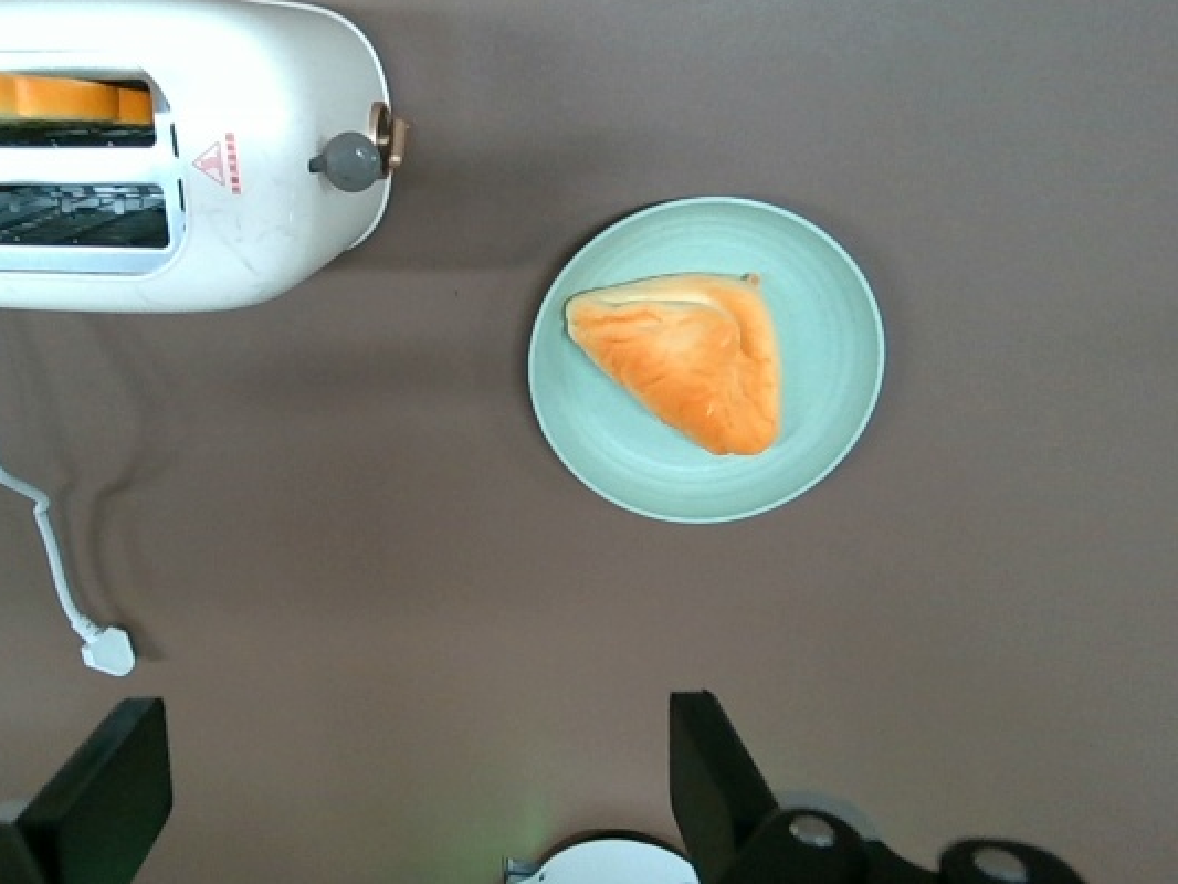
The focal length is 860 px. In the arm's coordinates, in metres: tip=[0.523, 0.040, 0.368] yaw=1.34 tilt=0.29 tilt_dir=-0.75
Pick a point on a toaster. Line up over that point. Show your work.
Toaster: pixel (217, 204)
Going straight down, the gripper lands at: (556, 252)
Gap right in the picture ≈ -0.128 m
Gap up in the picture ≈ 0.053 m
Picture right, in the arm's axes = (cos(yaw), sin(yaw)) = (cos(1.34), sin(1.34)) = (0.229, 0.973)
Picture up, in the arm's axes = (-sin(yaw), cos(yaw)) = (-0.973, 0.229)
Move = gap right × picture right + gap up × picture up = -0.128 × (0.229, 0.973) + 0.053 × (-0.973, 0.229) = (-0.081, -0.112) m
New position = tip + move = (0.523, 0.040) + (-0.081, -0.112) = (0.442, -0.072) m
Distance to move = √((-0.081)² + (-0.112)²) = 0.138 m
Already lined up (within 0.02 m)? 0.138 ≥ 0.02, so no
